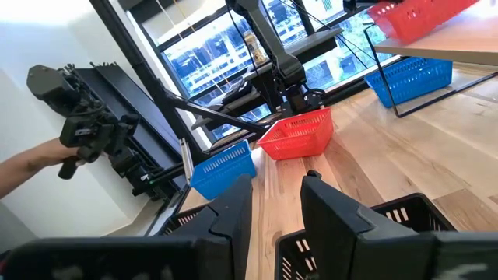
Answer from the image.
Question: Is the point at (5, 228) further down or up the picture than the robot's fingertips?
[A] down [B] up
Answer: A

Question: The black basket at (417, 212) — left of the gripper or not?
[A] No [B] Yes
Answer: A

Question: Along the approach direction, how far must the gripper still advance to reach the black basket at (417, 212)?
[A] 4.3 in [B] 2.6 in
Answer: A

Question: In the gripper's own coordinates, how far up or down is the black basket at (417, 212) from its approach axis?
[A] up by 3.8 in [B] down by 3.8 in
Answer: B

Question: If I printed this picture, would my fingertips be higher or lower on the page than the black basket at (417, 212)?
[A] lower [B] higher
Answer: B

